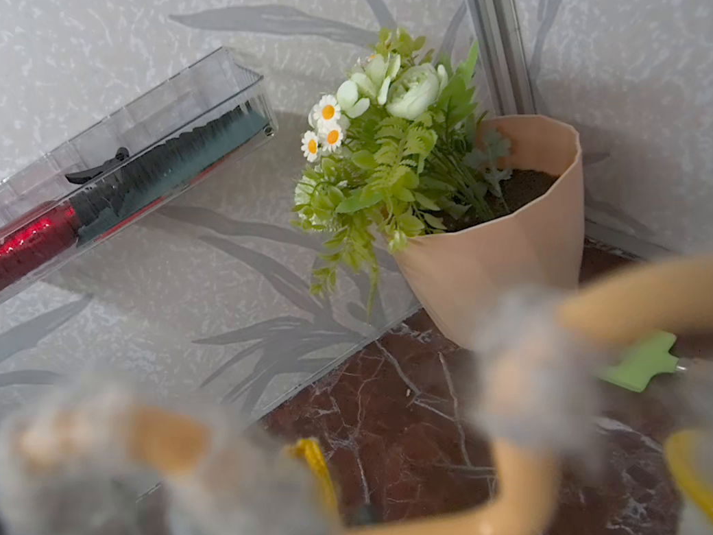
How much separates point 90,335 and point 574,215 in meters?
0.55

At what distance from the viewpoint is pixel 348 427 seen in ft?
1.83

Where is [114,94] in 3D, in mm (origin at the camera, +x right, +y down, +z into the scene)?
(-261, -175, 449)

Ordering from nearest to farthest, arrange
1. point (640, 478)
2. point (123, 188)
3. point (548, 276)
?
point (123, 188), point (640, 478), point (548, 276)

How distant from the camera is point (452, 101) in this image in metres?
0.40

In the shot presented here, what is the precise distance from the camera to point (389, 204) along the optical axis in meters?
0.41

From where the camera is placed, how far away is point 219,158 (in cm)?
42.7

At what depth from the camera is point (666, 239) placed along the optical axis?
625mm

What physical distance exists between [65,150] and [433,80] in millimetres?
375

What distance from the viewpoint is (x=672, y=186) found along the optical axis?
1.902 ft

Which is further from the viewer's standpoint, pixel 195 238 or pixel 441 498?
pixel 195 238

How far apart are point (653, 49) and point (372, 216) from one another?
29.2 centimetres

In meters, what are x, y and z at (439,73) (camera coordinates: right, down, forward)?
(0.061, -0.147, 0.402)

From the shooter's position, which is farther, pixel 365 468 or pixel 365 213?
pixel 365 468

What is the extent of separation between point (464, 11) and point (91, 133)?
18.17 inches

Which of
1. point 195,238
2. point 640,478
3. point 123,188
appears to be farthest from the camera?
point 195,238

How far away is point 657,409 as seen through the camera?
480 millimetres

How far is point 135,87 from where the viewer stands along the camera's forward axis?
1.501ft

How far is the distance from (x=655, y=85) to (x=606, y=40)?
0.06m

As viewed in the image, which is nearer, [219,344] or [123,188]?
[123,188]

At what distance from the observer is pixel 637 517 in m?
0.42

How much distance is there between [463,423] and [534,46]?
409 millimetres

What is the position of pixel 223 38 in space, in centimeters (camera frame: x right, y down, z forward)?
(-14.8, -23.4, 48.3)
